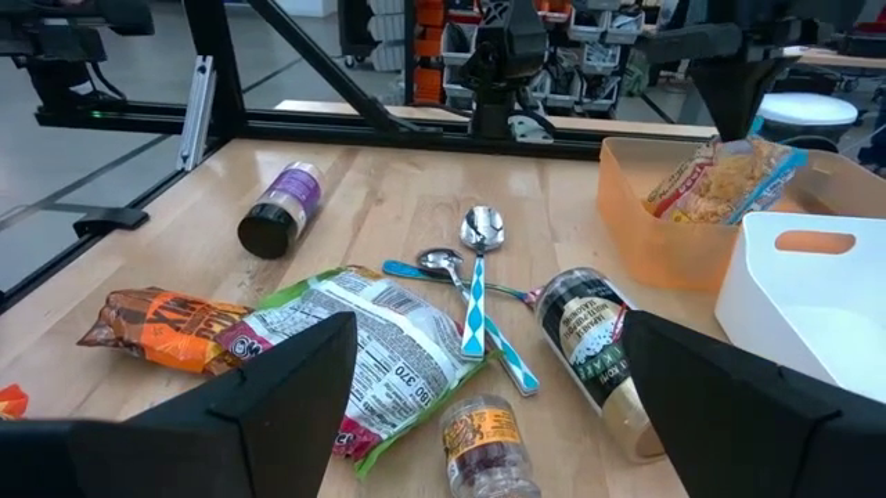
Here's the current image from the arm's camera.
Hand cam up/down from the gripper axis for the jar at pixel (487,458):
down
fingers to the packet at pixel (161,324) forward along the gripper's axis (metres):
0.16
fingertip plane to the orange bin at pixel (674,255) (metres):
0.24
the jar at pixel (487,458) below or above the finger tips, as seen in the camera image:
below
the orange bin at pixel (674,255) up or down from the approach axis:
down
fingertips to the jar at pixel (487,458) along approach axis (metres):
0.06
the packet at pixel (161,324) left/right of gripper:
left
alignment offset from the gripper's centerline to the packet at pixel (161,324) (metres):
0.19 to the left, 0.09 down
